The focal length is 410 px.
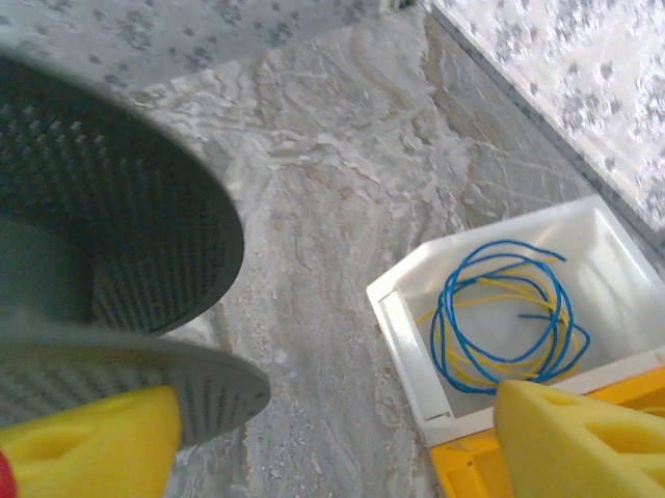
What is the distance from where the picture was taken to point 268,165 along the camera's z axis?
1.363 ft

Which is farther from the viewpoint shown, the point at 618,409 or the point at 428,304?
the point at 428,304

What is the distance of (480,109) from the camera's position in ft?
1.473

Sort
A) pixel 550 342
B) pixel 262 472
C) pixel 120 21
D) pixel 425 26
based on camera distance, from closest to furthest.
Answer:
1. pixel 262 472
2. pixel 550 342
3. pixel 120 21
4. pixel 425 26

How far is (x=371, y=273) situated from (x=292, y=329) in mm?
84

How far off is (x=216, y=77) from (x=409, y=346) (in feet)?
1.261

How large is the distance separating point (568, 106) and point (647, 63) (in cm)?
8.4

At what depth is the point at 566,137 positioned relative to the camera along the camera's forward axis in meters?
0.426

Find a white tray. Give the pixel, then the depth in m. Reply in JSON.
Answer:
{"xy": [400, 311], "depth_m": 0.296}

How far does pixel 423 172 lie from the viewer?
0.409m

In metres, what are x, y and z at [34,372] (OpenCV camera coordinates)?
(-0.052, 0.021, 0.069)

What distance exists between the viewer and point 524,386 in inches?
3.35

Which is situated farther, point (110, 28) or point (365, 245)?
point (110, 28)

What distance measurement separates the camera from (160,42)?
496mm

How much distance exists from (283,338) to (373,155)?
209 mm

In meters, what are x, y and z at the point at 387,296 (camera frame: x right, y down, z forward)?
(0.040, 0.035, 0.306)

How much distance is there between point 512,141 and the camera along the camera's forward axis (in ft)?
1.402

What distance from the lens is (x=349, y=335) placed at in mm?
333
